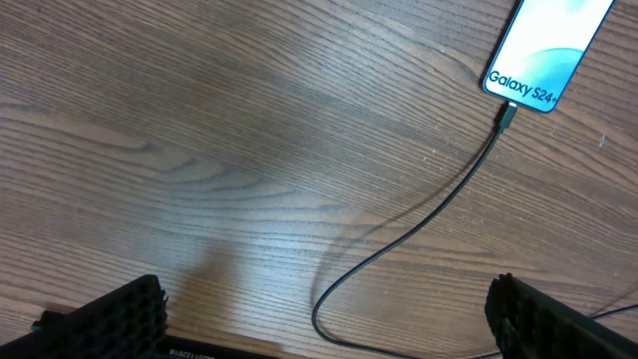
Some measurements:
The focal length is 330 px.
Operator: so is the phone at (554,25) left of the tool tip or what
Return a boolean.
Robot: False
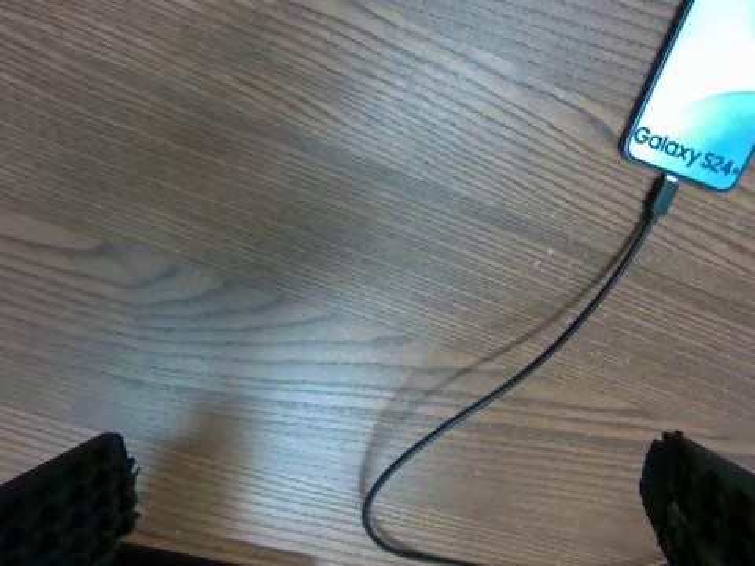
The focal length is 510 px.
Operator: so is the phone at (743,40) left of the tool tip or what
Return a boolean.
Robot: False
